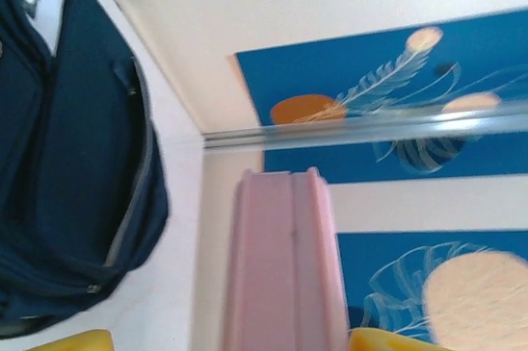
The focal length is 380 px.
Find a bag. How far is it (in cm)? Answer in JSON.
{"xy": [41, 192], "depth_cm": 24.7}
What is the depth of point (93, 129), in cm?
31.9
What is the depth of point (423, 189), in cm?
78.3
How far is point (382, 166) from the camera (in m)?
0.823
